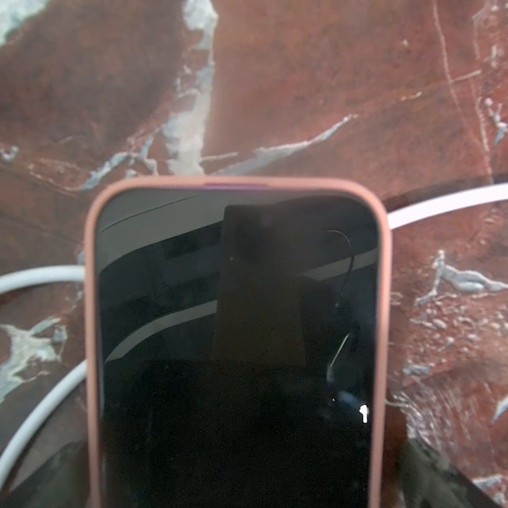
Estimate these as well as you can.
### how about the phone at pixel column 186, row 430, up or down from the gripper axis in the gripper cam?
up

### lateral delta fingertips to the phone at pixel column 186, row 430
0.015 m to the left

